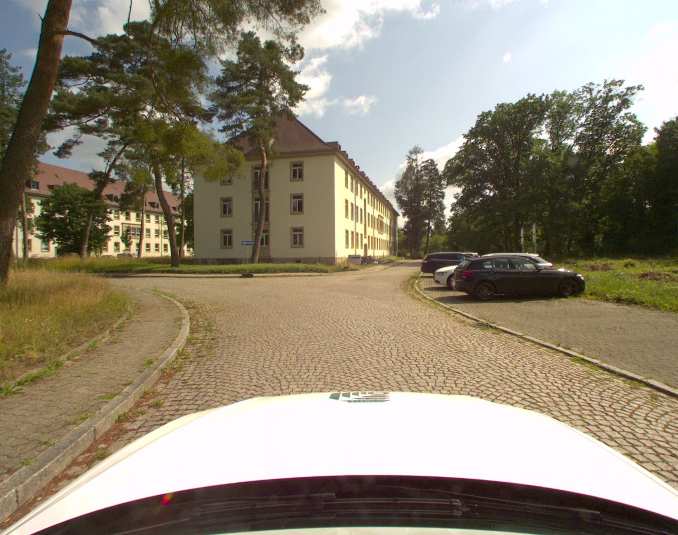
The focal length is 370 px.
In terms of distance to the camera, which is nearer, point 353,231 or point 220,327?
point 220,327

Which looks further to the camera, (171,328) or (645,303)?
(645,303)

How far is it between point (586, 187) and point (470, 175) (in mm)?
14944

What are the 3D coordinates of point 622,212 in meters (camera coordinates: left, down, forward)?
(-39.58, -7.55, 49.12)

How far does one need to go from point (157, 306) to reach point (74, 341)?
15.8 feet

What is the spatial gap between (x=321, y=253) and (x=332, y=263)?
1592 mm

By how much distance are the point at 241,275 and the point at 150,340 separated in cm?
1937

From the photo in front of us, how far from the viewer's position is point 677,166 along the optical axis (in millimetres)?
47841

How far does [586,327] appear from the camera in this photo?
7.48m

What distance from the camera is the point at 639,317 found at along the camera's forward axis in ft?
26.8

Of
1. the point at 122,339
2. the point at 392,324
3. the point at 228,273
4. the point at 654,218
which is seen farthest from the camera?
the point at 654,218

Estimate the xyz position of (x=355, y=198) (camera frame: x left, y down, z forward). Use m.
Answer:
(-2.18, -8.87, 47.34)

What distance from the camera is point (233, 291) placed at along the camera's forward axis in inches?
620

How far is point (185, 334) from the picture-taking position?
7.11 metres

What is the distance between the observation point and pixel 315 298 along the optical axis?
12.4m

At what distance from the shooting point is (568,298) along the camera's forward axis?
1098 cm

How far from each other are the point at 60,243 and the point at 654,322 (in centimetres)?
7170

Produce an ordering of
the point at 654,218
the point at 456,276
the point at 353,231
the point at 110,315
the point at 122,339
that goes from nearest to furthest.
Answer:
the point at 122,339 → the point at 110,315 → the point at 456,276 → the point at 353,231 → the point at 654,218

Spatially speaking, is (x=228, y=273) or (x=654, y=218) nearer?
(x=228, y=273)

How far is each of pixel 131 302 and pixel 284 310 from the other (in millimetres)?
4985

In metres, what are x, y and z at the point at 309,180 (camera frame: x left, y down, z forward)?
(3.04, -9.14, 38.62)

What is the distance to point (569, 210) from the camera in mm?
41667

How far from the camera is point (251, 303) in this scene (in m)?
11.8
